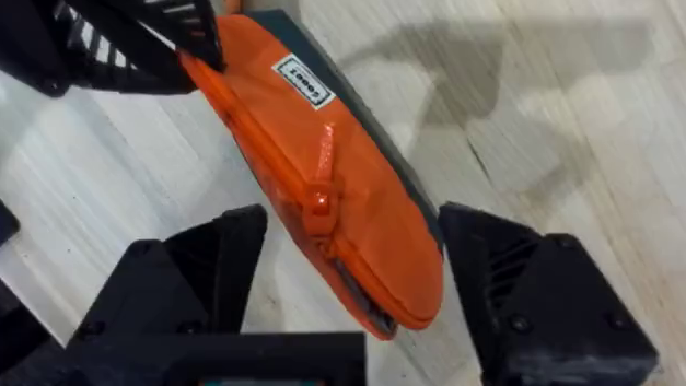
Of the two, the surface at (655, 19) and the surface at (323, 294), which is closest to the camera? surface at (655, 19)
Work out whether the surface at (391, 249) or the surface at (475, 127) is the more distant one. surface at (475, 127)
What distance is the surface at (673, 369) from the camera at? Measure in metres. 0.306
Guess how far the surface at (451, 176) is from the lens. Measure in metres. 0.288
